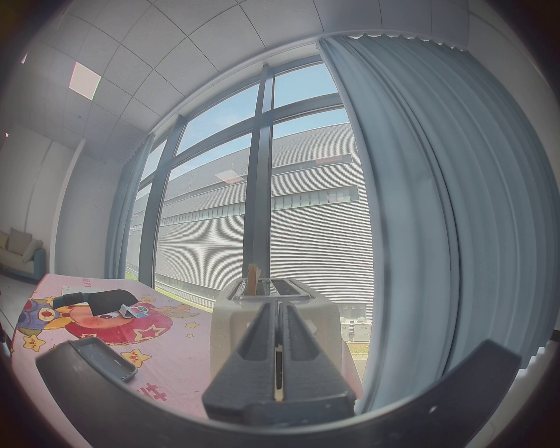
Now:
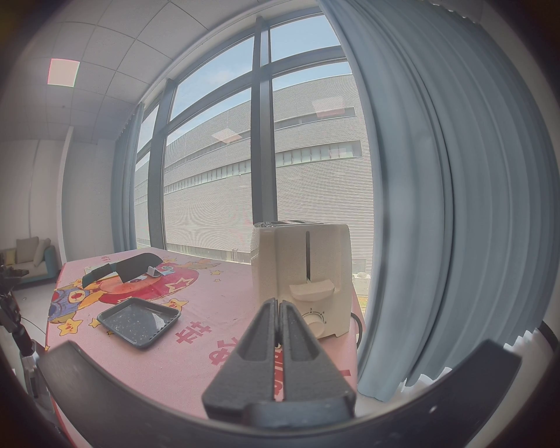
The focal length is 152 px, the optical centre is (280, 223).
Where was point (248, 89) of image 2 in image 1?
[250, 134]
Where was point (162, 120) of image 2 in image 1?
[168, 153]
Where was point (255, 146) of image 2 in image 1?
[250, 190]
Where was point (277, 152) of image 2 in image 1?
[276, 196]
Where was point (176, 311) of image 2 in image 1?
[133, 367]
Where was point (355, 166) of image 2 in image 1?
[352, 210]
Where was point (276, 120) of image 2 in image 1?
[276, 165]
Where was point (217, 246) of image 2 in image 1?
[205, 289]
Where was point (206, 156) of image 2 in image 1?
[204, 195]
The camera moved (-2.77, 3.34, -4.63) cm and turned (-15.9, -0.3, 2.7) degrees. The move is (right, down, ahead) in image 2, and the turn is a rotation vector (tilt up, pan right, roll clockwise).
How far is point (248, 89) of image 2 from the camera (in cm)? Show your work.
Same point in image 1: (250, 134)
Lens distortion: too large to triangulate
Depth ≈ 85.7 cm
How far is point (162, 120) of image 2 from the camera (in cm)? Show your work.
Same point in image 1: (168, 153)
Lens distortion: too large to triangulate
Depth ≈ 133.3 cm
